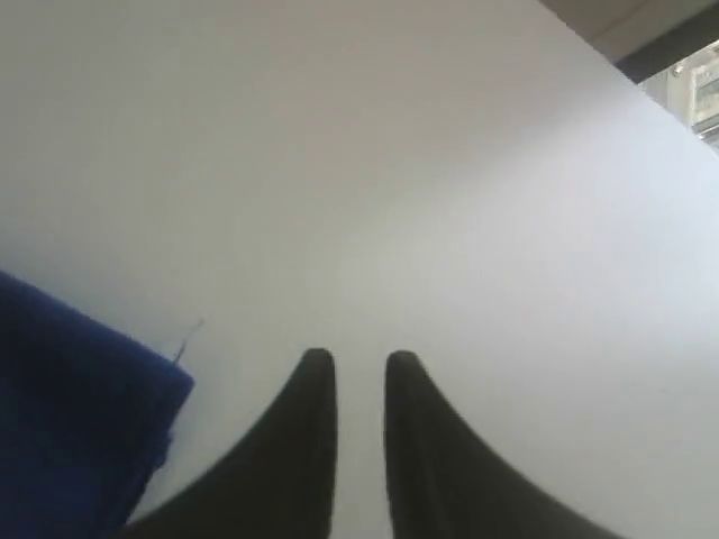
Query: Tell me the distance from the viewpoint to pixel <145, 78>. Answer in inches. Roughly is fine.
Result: 9
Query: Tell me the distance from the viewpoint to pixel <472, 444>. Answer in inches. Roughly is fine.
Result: 3
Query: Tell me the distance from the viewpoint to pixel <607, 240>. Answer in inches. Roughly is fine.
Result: 14
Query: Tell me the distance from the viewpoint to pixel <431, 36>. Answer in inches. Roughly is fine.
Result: 13
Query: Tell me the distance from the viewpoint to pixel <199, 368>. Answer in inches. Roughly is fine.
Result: 9
